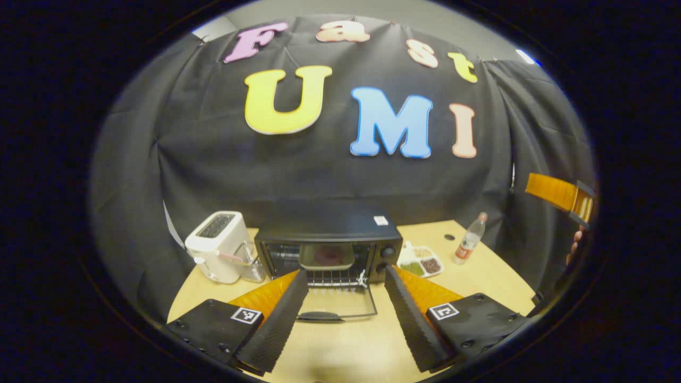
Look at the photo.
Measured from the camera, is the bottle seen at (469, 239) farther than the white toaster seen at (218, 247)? Yes.
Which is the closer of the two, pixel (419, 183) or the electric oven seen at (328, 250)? The electric oven seen at (328, 250), it seems.
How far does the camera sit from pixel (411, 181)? 702 millimetres.
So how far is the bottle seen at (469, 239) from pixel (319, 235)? Just about 488 millimetres.
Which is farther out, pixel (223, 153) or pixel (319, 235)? Pixel (223, 153), it's more distant.
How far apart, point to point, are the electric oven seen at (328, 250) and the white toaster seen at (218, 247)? Around 320 millimetres.
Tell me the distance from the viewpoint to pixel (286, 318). It's 74 millimetres away.
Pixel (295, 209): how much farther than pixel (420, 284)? 412 millimetres, approximately.
